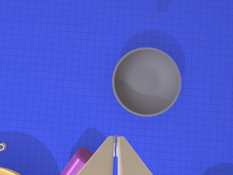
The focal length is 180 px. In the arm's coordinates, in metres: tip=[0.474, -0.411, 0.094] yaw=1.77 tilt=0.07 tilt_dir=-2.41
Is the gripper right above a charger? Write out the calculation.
Charger: pixel (77, 162)
Going straight down, the gripper lands at: (119, 111)
Offset right in the picture ≈ -0.051 m
Offset up in the picture ≈ -0.059 m
Picture right, in the arm's axes = (cos(yaw), sin(yaw)) = (cos(1.77), sin(1.77)) = (-0.198, 0.980)
Picture up, in the arm's axes = (-sin(yaw), cos(yaw)) = (-0.980, -0.198)
Move = offset right × picture right + offset up × picture up = -0.051 × (-0.198, 0.980) + (-0.059) × (-0.980, -0.198) = (0.068, -0.038) m
New position = tip + move = (0.474, -0.411) + (0.068, -0.038) = (0.542, -0.449) m
Distance to move = √(0.068² + (-0.038)²) = 0.078 m
Lined up (within 0.02 m)? 0.078 ≥ 0.02, so no
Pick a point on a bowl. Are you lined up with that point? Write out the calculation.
Bowl: pixel (146, 81)
Going straight down, the gripper lands at: (119, 111)
Offset right in the picture ≈ 0.039 m
Offset up in the picture ≈ 0.045 m
Picture right, in the arm's axes = (cos(yaw), sin(yaw)) = (cos(1.77), sin(1.77)) = (-0.198, 0.980)
Picture up, in the arm's axes = (-sin(yaw), cos(yaw)) = (-0.980, -0.198)
Move = offset right × picture right + offset up × picture up = 0.039 × (-0.198, 0.980) + 0.045 × (-0.980, -0.198) = (-0.052, 0.029) m
New position = tip + move = (0.474, -0.411) + (-0.052, 0.029) = (0.422, -0.382) m
Distance to move = √((-0.052)² + 0.029²) = 0.060 m
Lined up (within 0.02 m)? 0.060 ≥ 0.02, so no
